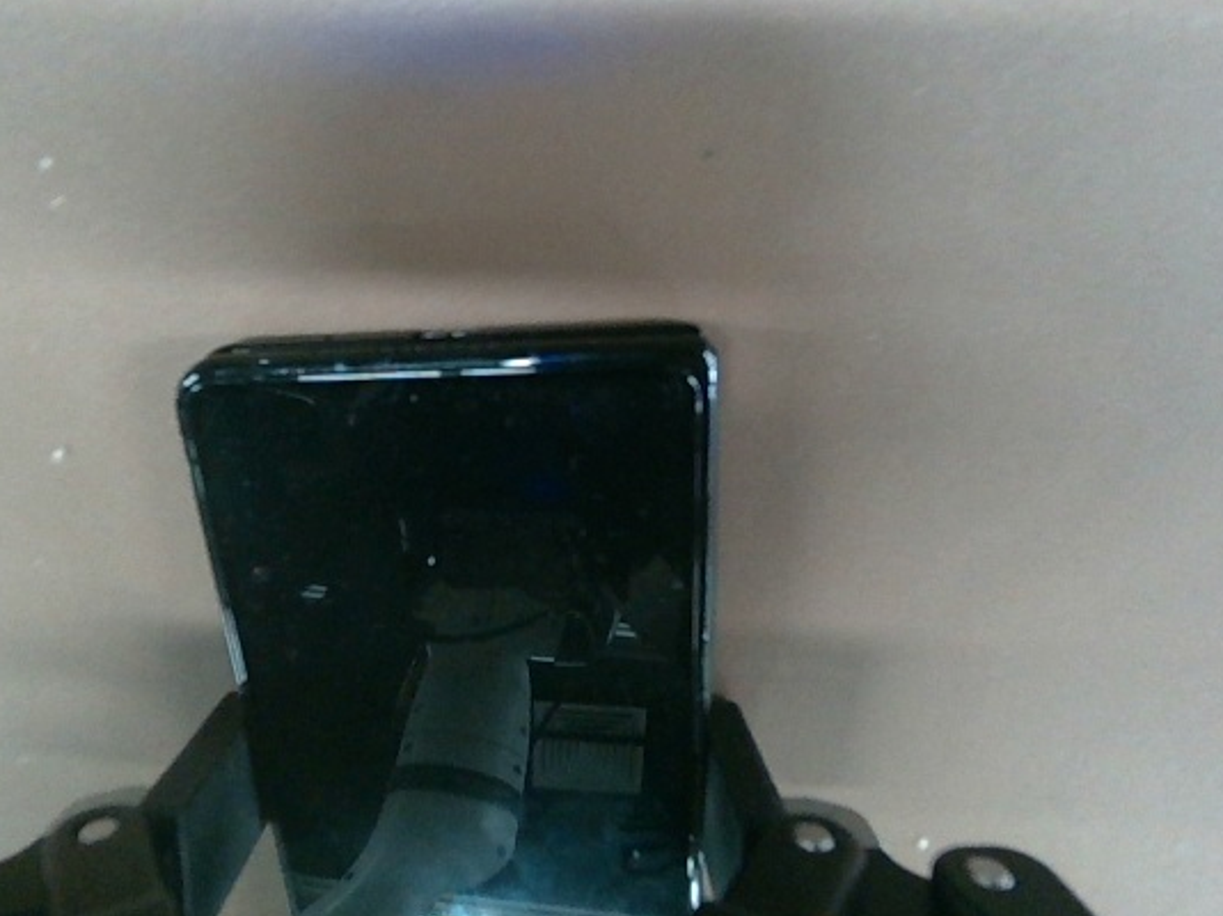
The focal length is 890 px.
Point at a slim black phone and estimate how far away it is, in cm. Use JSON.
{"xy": [422, 500], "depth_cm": 12.2}
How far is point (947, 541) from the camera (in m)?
0.134
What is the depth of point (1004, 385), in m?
0.123
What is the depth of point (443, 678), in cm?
13.1
